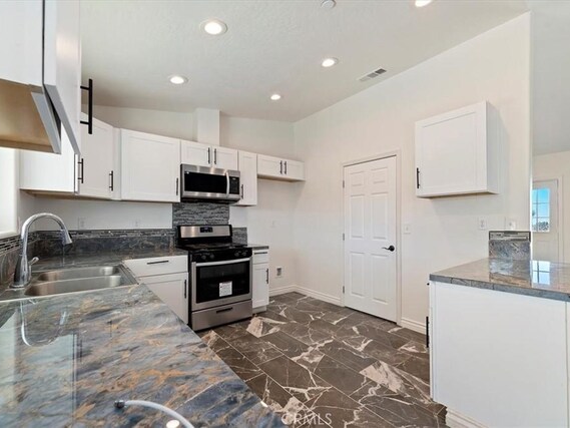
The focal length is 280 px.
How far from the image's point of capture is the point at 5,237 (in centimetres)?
161

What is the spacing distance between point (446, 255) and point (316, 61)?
2.34 m

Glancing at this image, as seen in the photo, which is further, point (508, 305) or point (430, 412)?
point (430, 412)

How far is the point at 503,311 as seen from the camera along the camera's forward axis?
1.43 metres

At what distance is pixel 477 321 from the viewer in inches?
59.5

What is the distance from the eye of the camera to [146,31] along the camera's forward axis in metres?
2.24

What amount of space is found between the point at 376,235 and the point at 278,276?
1778 millimetres

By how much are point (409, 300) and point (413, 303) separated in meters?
0.05

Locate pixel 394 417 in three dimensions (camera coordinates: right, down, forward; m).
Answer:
(0.68, 1.27, 1.72)

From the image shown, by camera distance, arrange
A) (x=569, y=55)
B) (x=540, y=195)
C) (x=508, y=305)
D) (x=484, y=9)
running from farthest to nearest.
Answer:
(x=540, y=195) → (x=569, y=55) → (x=484, y=9) → (x=508, y=305)

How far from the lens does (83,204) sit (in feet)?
10.2

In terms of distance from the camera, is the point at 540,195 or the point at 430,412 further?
the point at 540,195

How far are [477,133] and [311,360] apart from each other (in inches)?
94.3

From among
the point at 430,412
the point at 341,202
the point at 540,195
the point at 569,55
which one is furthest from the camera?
the point at 540,195

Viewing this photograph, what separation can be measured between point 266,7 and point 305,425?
111 inches

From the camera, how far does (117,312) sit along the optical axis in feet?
3.51

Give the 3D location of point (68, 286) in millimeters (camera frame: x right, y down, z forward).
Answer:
(-1428, 475, 1846)

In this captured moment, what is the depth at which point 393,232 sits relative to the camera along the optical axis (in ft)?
10.6

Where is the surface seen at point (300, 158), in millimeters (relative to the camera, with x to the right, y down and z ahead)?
(253, -924, 4629)

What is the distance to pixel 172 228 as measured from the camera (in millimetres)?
3637

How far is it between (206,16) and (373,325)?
11.1 feet

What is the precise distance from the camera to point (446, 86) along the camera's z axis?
2758 mm
